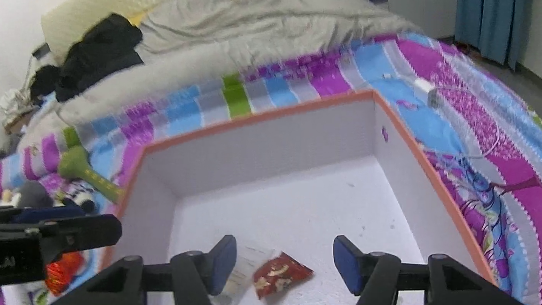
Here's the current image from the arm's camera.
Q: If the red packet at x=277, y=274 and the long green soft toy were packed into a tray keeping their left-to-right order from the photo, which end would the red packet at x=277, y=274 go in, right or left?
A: right
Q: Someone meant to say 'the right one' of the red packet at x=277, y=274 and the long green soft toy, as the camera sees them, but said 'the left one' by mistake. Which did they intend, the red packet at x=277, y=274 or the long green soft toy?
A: the red packet
